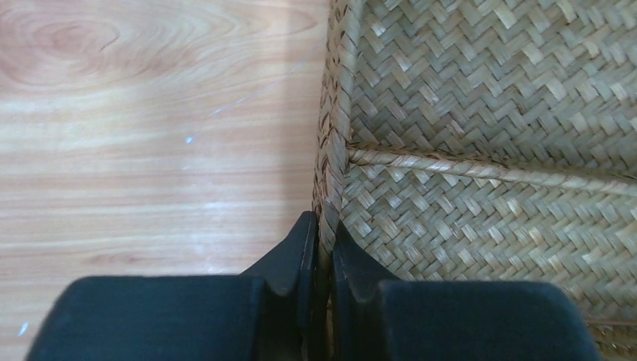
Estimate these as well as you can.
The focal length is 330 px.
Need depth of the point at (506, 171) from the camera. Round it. Approximately 13 centimetres.
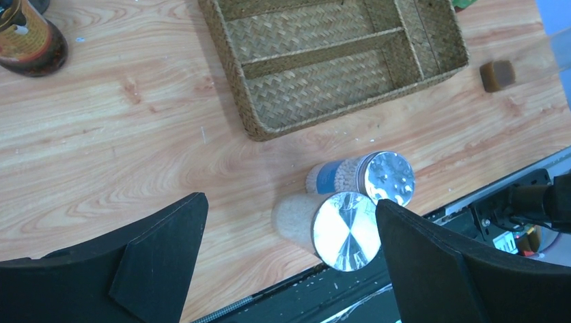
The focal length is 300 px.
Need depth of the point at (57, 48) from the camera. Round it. Approximately 31 centimetres.
